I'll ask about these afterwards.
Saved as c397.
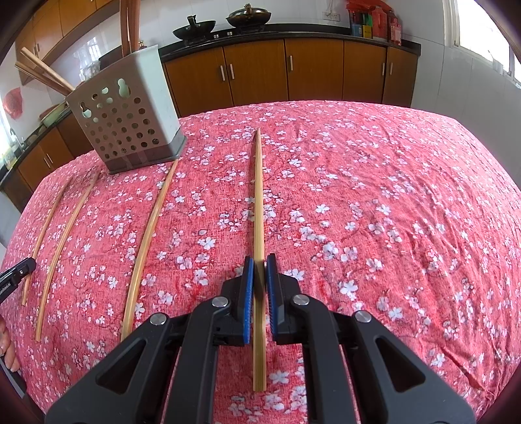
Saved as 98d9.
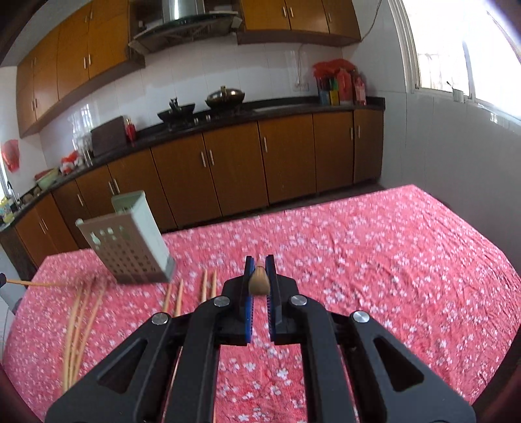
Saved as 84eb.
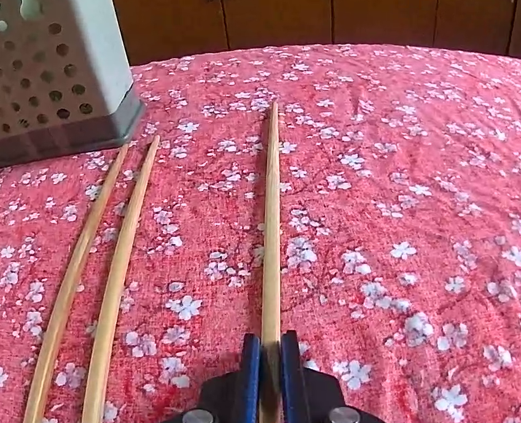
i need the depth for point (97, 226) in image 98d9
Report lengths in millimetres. About 228 millimetres.
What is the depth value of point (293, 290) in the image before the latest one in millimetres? About 89 millimetres.
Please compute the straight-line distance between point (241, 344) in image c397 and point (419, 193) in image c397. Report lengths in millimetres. About 203 millimetres.
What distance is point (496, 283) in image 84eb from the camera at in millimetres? About 138 millimetres.
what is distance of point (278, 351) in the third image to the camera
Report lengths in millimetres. About 124 millimetres.
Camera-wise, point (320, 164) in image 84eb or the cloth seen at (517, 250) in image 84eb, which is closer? The cloth seen at (517, 250) in image 84eb.
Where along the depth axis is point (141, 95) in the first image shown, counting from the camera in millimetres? About 160 millimetres.
